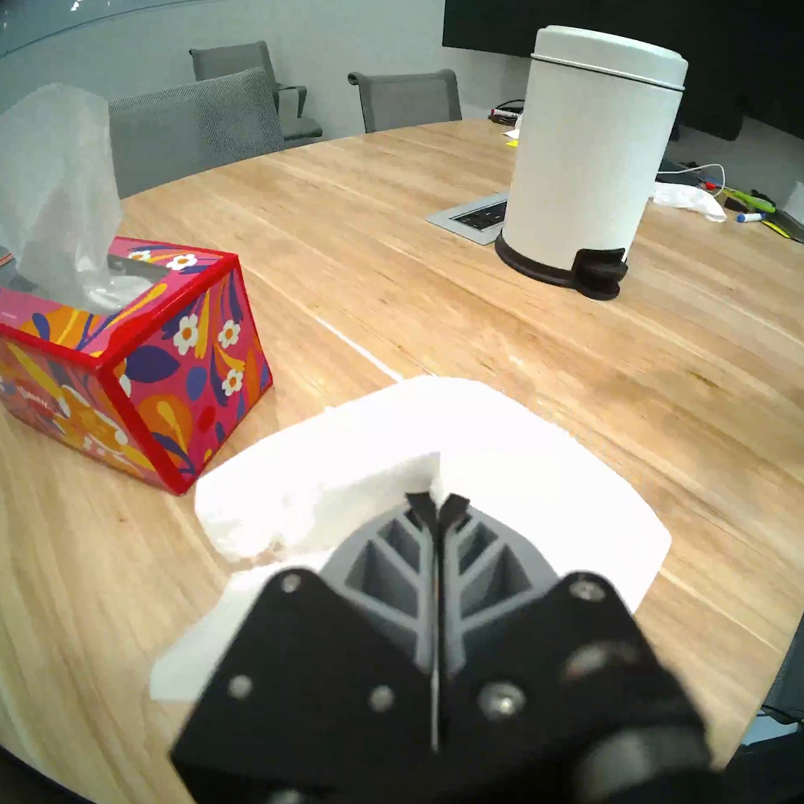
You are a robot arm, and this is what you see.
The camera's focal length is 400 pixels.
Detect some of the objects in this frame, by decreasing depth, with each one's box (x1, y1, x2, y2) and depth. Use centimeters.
1. gray mesh chair: [189, 41, 323, 147]; 196.2 cm
2. gray mesh chair: [348, 69, 462, 133]; 106.5 cm
3. gray mesh chair: [109, 68, 284, 198]; 70.8 cm
4. white trash can: [495, 26, 688, 300]; 35.9 cm

